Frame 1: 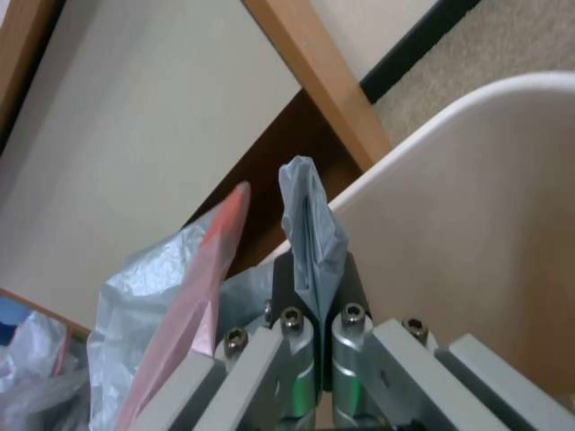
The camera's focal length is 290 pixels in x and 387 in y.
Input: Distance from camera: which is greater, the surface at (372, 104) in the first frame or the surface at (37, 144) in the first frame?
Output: The surface at (372, 104) in the first frame.
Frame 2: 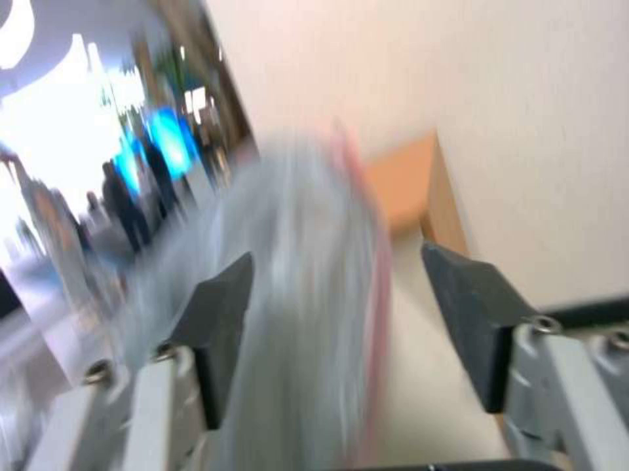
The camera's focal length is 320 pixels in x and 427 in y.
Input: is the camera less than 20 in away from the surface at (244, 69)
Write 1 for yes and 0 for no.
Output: 0
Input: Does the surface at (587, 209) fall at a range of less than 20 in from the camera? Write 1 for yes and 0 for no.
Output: 0
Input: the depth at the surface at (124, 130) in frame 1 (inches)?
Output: 10.2 in.
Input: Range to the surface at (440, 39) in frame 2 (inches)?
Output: 25.6 in.
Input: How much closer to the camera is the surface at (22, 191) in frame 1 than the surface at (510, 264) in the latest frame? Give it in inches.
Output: 19.0 in.
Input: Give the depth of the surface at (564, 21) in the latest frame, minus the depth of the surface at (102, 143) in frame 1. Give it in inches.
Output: 12.5 in.
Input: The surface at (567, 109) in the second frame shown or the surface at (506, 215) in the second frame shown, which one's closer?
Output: The surface at (567, 109) in the second frame shown.
